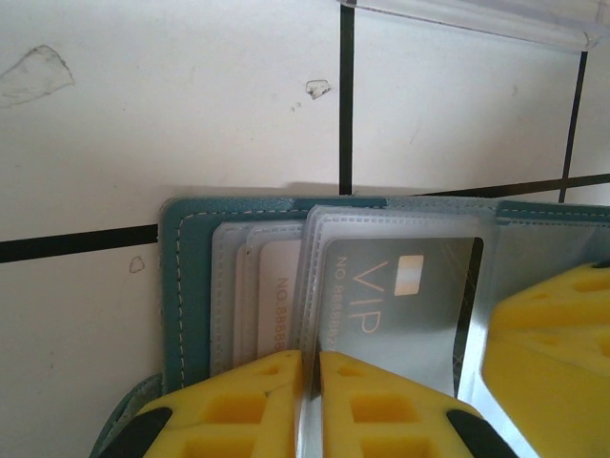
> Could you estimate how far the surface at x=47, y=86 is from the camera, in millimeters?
Roughly 65 mm.
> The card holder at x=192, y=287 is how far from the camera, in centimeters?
Roughly 8.1 cm.
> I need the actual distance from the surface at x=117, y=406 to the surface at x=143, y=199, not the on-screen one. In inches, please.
Roughly 1.8 in.
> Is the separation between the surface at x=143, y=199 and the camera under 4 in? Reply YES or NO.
YES.
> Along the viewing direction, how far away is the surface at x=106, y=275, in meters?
Roughly 0.076 m.
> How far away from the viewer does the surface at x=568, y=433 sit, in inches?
Roughly 3.0 in.
